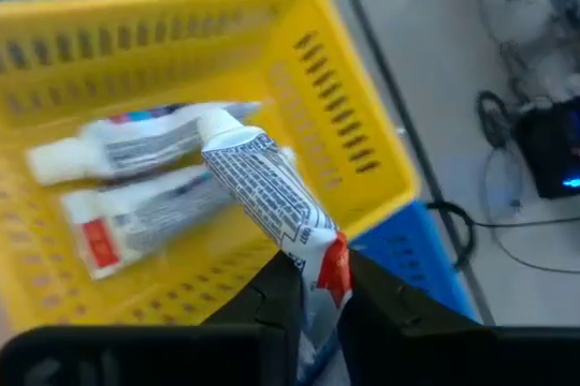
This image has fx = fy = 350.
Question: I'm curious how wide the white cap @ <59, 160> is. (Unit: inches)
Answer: 0.6 in

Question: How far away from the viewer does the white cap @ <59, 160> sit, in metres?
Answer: 0.139 m

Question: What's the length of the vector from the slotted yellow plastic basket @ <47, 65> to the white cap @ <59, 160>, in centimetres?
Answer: 3.6 cm

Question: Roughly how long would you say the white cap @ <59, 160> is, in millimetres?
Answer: 25 mm

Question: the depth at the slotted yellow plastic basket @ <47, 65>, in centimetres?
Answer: 12.5 cm

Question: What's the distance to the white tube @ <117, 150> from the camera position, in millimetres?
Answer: 144 mm

